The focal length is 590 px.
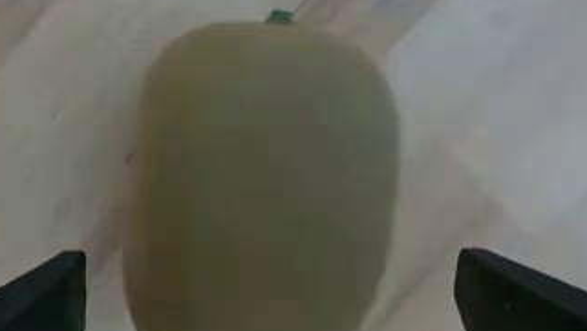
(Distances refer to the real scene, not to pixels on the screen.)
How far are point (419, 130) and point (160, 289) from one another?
8.0 centimetres

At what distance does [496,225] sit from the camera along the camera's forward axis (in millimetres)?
162

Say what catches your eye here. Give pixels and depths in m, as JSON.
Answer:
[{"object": "brown-green kiwi", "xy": [262, 203], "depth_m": 0.090}]

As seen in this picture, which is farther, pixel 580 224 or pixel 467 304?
pixel 580 224

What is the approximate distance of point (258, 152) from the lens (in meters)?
0.090

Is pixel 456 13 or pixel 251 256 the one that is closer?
pixel 251 256

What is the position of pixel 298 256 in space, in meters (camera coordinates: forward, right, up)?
(0.092, 0.000, -0.014)

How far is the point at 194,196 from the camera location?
9.0 cm

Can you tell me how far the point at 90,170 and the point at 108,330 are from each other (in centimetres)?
3.7

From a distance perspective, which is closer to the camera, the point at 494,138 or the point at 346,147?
the point at 346,147

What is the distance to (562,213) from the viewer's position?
169 millimetres

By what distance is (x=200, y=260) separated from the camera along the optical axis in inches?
3.57

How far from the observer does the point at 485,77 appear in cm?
15.2

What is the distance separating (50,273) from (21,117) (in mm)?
42

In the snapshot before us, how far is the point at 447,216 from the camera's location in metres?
0.156

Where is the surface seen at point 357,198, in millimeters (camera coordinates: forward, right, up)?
(97, 10, -5)

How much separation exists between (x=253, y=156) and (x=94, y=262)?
0.058 m

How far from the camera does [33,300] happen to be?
0.079 m
